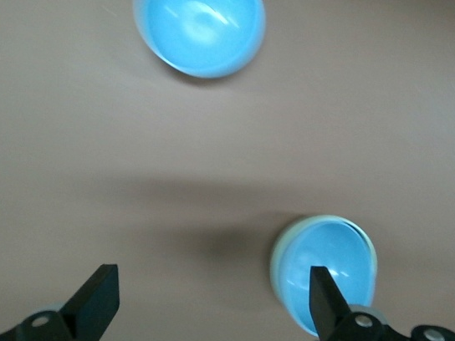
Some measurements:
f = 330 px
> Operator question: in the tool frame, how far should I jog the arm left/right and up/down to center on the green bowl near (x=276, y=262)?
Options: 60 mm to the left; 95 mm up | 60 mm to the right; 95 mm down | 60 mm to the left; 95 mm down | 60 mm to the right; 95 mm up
60 mm to the right; 95 mm down
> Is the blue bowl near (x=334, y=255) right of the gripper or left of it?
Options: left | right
right
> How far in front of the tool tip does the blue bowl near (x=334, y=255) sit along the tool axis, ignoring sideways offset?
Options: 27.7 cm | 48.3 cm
27.7 cm
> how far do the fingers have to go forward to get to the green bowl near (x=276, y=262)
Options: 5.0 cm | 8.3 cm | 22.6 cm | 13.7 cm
22.6 cm
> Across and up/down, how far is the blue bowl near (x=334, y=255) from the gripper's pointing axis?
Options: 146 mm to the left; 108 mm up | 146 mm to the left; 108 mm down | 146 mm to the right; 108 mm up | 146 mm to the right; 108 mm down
146 mm to the right; 108 mm down
